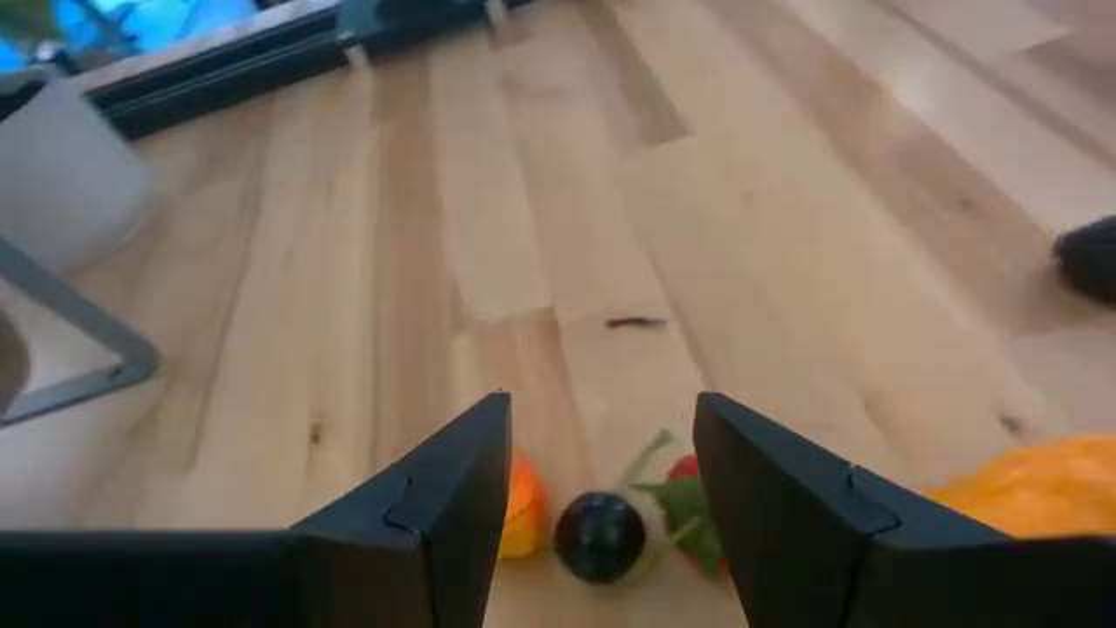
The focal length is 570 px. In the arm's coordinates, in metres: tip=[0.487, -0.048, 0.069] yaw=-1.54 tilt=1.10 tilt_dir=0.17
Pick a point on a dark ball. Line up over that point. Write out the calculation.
Dark ball: pixel (598, 532)
Where the gripper would land: (665, 551)
Gap right in the picture ≈ -0.015 m
Gap up in the picture ≈ -0.003 m
Picture right, in the arm's axes = (cos(yaw), sin(yaw)) = (cos(-1.54), sin(-1.54)) = (0.031, -1.000)
Picture up, in the arm's axes = (-sin(yaw), cos(yaw)) = (1.000, 0.031)
Move = gap right · picture right + gap up · picture up = -0.015 · (0.031, -1.000) + (-0.003) · (1.000, 0.031) = (-0.003, 0.015) m
Goal = tip + move = (0.487, -0.048) + (-0.003, 0.015) = (0.484, -0.033) m
Distance to move = √((-0.003)² + 0.015²) = 0.015 m
Lined up before moving (within 0.02 m)? 0.015 < 0.02, so yes
